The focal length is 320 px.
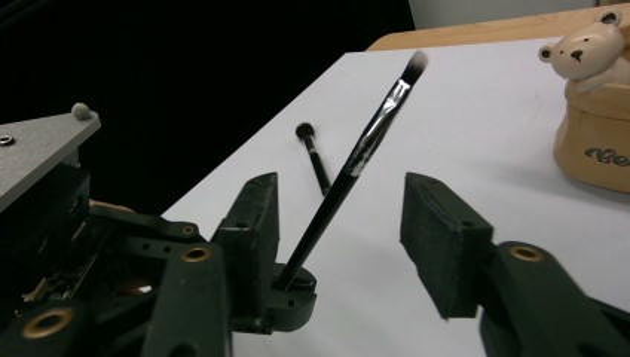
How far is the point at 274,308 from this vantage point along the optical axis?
0.13m

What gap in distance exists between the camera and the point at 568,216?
7.89 inches

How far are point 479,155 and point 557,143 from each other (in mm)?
63

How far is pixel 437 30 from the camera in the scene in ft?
1.71

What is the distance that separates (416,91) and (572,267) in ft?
0.85

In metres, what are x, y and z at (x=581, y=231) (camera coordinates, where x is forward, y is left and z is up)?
(0.191, -0.160, -0.031)

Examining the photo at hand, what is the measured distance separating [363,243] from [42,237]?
0.20 meters

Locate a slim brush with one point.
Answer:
(355,158)

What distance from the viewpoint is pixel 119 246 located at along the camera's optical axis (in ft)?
0.48

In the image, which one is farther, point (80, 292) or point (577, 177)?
point (577, 177)

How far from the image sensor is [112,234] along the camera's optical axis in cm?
14.6

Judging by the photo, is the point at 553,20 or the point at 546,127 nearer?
the point at 546,127

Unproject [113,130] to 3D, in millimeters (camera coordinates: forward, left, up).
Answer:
(966, 602, 148)

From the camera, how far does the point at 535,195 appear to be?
22.0 centimetres

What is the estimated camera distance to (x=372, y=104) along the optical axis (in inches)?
16.25

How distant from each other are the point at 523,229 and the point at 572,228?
2.5cm

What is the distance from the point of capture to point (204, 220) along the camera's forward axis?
1.315 ft
